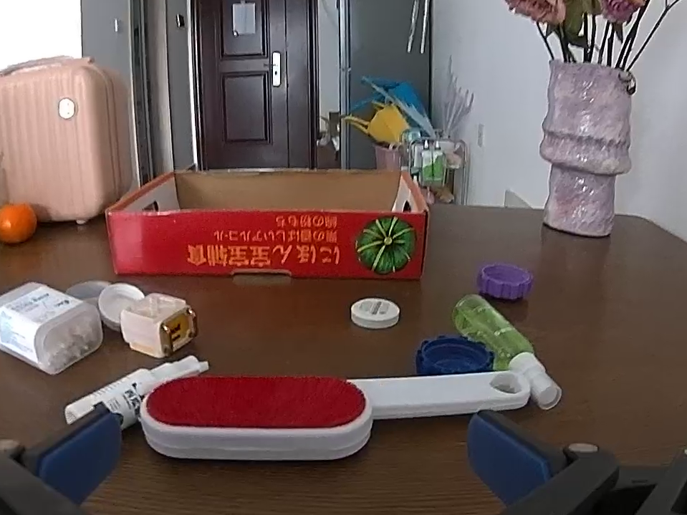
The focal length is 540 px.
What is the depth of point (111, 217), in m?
0.521
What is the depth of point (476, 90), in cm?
198.5
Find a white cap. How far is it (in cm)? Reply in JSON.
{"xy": [546, 392], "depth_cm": 30.2}
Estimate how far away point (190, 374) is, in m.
0.333
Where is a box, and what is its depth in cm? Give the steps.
Pixel: (307, 225)
Opposite edges: (107, 220), (426, 225)
Span in pixels = √((426 − 107)² + (225 − 220)²) = 319 px
Physical span ≈ 31.9 cm
Depth = focal length × physical span / span in pixels = 540 × 31.9 / 319 = 54.0 cm
